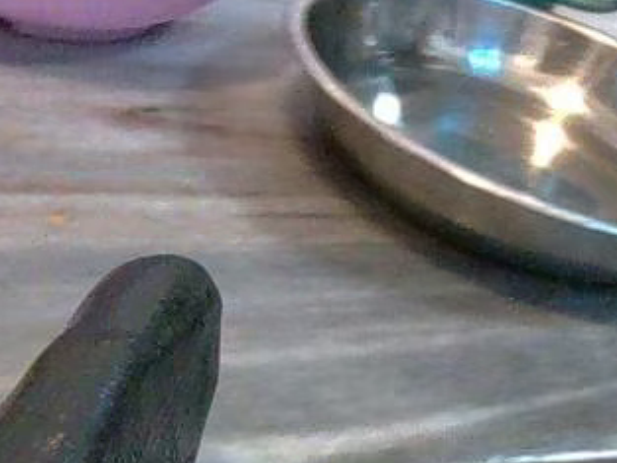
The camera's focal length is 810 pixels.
how far away is the dish at (552, 127) from the camera in this shot Answer: 10.3 in
What's nearer the camera in this picture, pixel (209, 136) or pixel (12, 257)? Answer: pixel (12, 257)
Tell me the distance between the camera and pixel (204, 150). Answer: 8.3 in
Find which of pixel (233, 71) and pixel (550, 337) lies farther from the camera. Answer: pixel (233, 71)
Range to pixel (399, 40)? Answer: 10.5 in
How far off is the dish at (552, 127) from pixel (204, 150)? Answer: 4.8 in
What is the distance between the camera and pixel (525, 73)? Answer: 10.8 in
